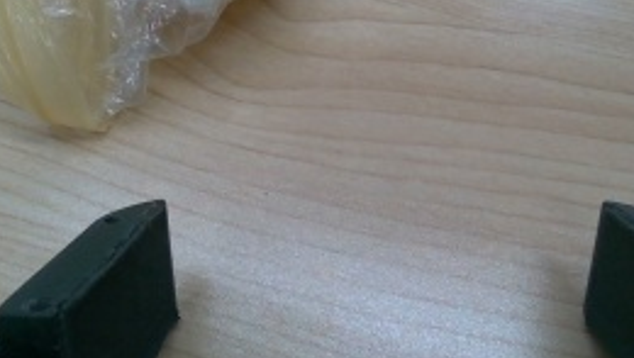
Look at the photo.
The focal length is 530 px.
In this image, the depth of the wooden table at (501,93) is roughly 128 mm.
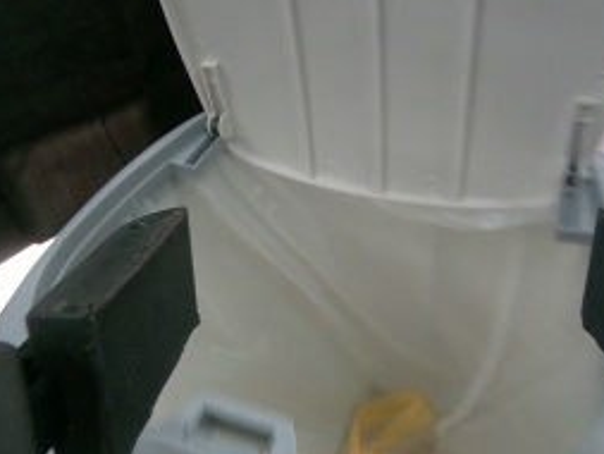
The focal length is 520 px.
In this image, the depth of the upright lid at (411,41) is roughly 171 mm.
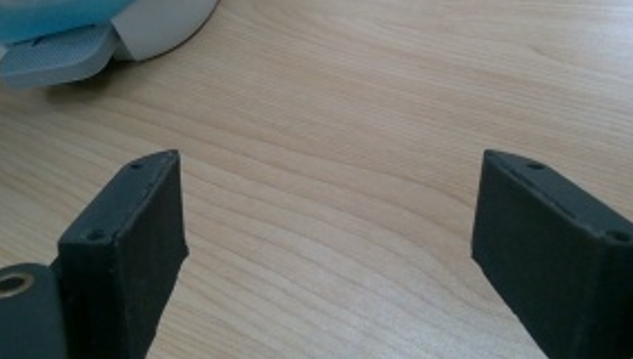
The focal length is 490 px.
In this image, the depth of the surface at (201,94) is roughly 262 mm.
